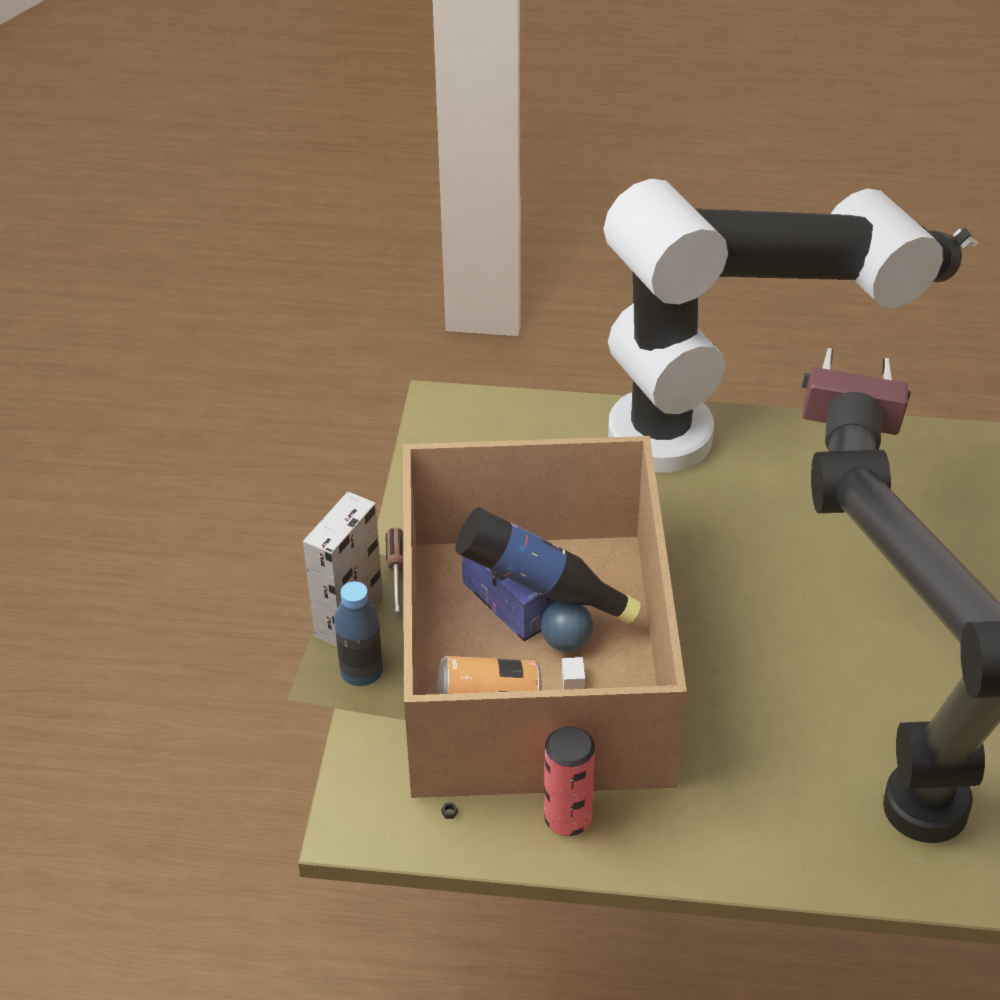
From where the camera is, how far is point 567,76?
450.3cm

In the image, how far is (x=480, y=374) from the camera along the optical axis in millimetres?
3721

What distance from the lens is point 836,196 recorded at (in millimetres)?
4140

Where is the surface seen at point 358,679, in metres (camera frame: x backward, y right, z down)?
(-2.183, -0.167, 0.212)

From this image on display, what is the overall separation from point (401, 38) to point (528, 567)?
2803mm

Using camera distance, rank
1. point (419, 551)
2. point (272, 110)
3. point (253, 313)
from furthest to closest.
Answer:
point (272, 110) → point (253, 313) → point (419, 551)

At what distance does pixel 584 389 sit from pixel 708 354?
1353 millimetres

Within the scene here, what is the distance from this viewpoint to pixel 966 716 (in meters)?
1.805

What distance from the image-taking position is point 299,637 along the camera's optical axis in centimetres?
322.9

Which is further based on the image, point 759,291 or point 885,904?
point 759,291

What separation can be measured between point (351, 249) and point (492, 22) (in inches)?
33.22

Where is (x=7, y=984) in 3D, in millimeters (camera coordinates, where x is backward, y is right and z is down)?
(-2750, -732, 720)

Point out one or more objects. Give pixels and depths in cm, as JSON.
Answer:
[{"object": "bottle", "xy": [538, 565], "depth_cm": 213.6}, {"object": "ball", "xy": [567, 626], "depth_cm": 218.0}]

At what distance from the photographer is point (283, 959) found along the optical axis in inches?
109.28

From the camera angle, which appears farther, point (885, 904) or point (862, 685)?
point (862, 685)

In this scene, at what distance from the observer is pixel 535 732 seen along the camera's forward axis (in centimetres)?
200.3

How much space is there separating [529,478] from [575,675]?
262mm

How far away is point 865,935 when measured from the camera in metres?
2.795
